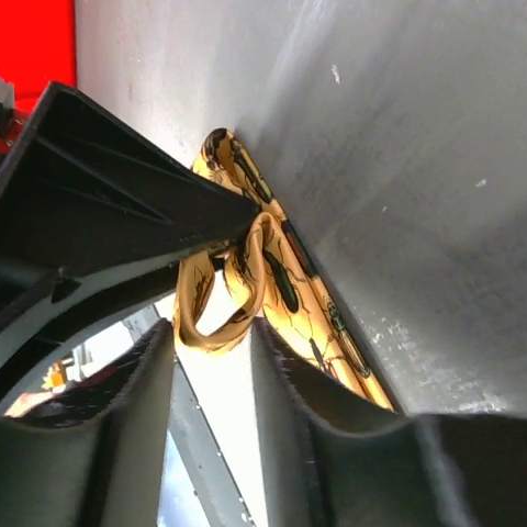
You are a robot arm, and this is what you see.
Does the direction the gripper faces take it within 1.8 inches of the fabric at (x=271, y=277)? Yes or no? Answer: yes
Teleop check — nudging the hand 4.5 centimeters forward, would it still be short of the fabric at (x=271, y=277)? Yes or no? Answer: no
